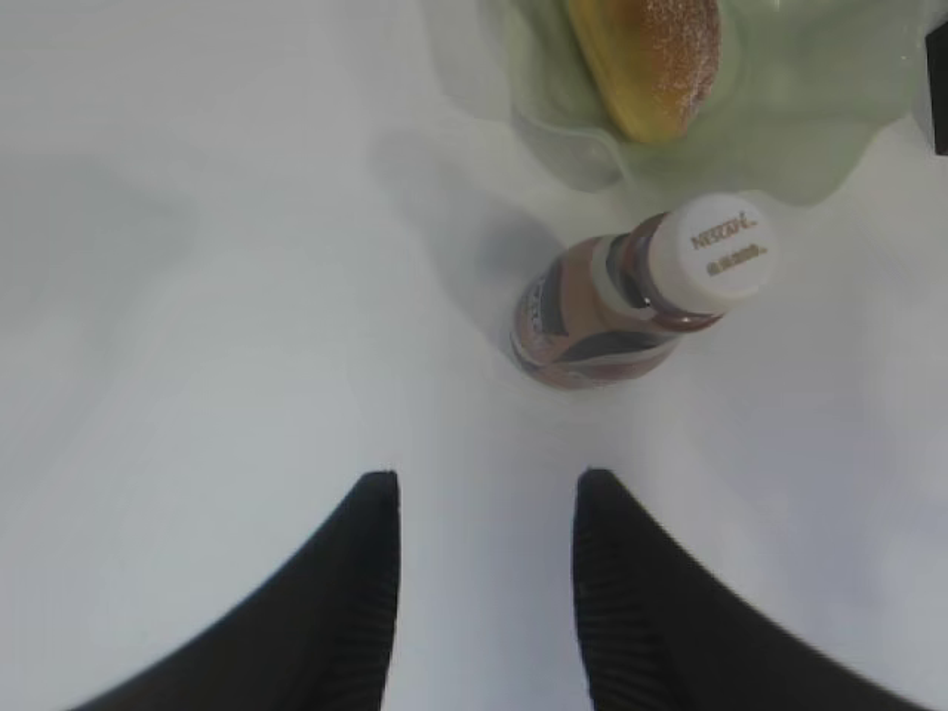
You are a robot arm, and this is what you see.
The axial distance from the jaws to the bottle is 12 centimeters.
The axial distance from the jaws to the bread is 24 centimeters.
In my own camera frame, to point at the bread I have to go up.
